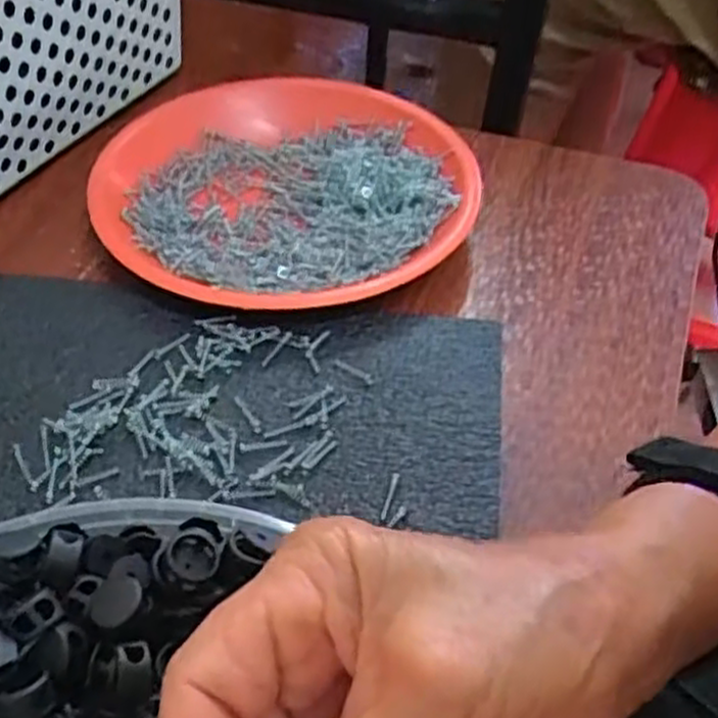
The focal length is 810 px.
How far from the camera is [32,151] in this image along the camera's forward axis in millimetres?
441

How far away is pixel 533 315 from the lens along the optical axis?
15.86 inches

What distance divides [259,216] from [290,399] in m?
0.127

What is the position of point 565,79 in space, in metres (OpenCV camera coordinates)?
(0.198, -0.270, 0.859)

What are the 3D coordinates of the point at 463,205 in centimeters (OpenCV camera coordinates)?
(4.9, -7.3, 41.5)

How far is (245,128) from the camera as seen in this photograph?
0.472m

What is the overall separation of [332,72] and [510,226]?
1197 millimetres

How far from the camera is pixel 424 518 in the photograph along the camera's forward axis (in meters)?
0.308

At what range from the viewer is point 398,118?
1.555 feet

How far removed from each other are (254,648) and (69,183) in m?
0.354

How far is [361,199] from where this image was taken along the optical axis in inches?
16.79

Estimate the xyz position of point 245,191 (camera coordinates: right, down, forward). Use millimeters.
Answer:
(-63, -91, 452)

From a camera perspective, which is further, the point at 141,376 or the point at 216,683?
the point at 141,376

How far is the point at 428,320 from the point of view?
38.0cm

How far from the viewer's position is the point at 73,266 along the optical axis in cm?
41.0

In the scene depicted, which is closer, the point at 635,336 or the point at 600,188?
the point at 635,336

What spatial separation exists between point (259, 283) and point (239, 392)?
0.066 m

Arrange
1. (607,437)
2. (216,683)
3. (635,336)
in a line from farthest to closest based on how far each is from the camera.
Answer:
1. (635,336)
2. (607,437)
3. (216,683)

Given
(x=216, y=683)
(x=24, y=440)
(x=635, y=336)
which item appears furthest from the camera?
(x=635, y=336)

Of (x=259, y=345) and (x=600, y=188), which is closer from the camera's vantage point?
(x=259, y=345)

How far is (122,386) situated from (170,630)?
0.132 metres

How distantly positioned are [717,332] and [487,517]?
2.317 feet

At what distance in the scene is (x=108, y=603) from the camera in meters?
0.226
